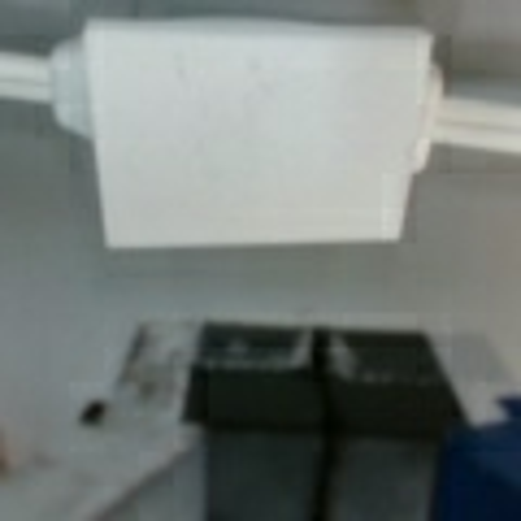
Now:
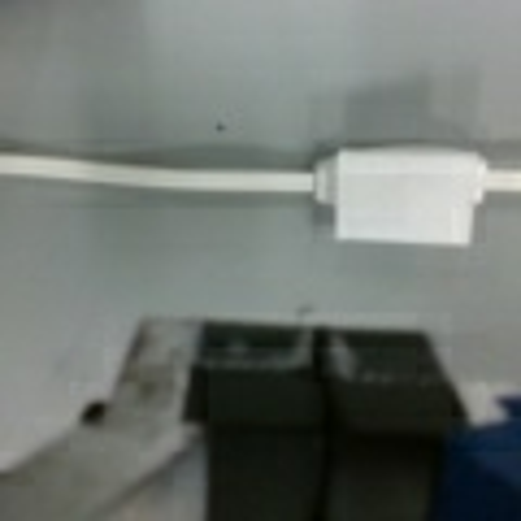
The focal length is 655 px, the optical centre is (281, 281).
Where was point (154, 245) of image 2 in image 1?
out of view
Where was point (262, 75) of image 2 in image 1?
out of view
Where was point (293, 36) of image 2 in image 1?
out of view
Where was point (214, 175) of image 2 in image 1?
out of view
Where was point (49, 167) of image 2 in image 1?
out of view
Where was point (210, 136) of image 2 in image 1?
out of view
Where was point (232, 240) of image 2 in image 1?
out of view
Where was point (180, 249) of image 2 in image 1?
out of view
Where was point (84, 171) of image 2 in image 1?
out of view
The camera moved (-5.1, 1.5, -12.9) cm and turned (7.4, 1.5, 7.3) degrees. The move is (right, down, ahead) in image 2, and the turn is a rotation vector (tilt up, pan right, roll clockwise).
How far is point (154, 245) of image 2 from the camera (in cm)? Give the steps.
In image 1: out of view, so can't triangulate
Depth by eye ≈ 24.8 cm
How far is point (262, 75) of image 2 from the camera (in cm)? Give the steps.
In image 1: out of view, so can't triangulate
Depth by eye ≈ 22.5 cm
